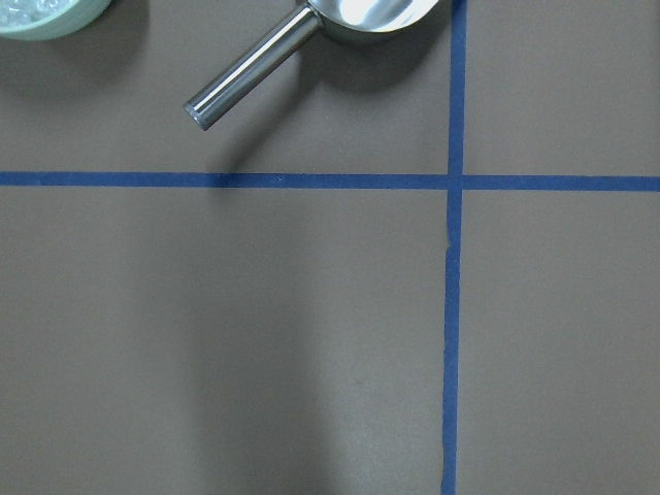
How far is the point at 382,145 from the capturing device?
322 mm

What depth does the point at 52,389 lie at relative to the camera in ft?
1.105

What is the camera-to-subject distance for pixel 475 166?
0.320 meters

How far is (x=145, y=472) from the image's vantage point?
336 mm

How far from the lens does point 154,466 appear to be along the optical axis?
335 mm

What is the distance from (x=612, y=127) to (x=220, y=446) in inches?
13.50

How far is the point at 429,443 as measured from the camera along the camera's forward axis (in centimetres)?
32.6

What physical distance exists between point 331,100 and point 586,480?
1.018ft

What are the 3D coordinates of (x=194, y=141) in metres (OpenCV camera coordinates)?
(-0.094, -0.071, 0.327)

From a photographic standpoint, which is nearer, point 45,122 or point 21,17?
point 21,17

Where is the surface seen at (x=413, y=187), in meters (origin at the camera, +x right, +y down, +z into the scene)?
(0.055, -0.040, 0.322)

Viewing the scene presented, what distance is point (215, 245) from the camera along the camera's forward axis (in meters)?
0.328

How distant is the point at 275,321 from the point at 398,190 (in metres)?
0.123

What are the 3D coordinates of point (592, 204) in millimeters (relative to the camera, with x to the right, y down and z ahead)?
(174, -27, 317)

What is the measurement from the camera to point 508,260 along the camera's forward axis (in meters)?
0.321

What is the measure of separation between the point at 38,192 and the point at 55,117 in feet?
0.176

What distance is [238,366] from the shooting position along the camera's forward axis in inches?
13.01

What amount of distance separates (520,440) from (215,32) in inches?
13.64

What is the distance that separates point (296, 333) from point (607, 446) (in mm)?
224
